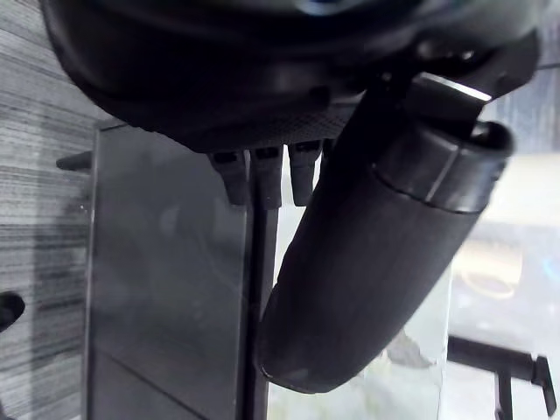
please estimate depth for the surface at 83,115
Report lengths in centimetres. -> It's about 68.1 centimetres away.
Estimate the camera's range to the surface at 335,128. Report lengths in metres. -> Looks like 0.069 metres.
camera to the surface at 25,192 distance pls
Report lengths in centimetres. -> Close to 59.7 centimetres.
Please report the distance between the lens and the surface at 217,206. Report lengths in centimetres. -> Somewhere near 27.7 centimetres.
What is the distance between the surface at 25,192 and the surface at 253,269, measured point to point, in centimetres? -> I'd say 68.1 centimetres.
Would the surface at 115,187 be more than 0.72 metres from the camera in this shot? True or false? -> false
